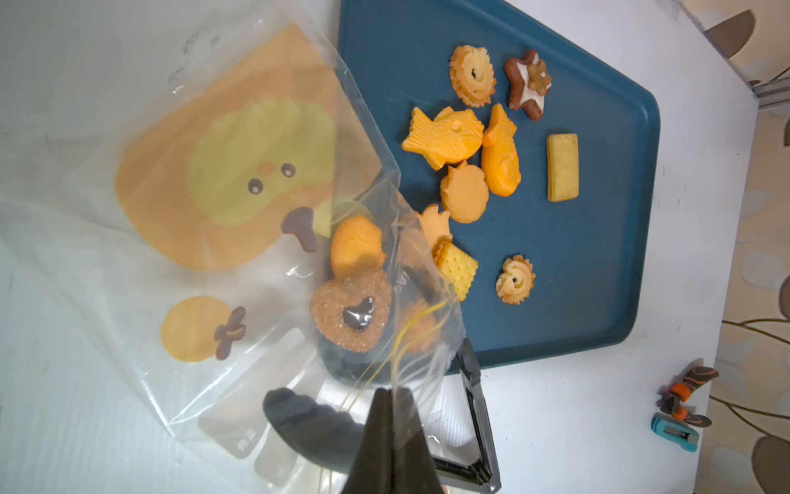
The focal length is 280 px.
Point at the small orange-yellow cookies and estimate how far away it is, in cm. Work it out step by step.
Position in the image: (444, 137)
Opposite edges: (438, 169), (447, 107)
Size in pixels = √((447 − 438)² + (169 − 107)²) = 63 px
Actual size ≈ 4.1 cm
Depth = focal length × actual size / size in pixels = 280 × 4.1 / 63 = 18.2 cm
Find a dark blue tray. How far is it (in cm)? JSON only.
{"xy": [599, 256], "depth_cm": 30.0}
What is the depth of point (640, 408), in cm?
38.2
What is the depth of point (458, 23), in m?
0.202
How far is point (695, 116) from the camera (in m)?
0.382
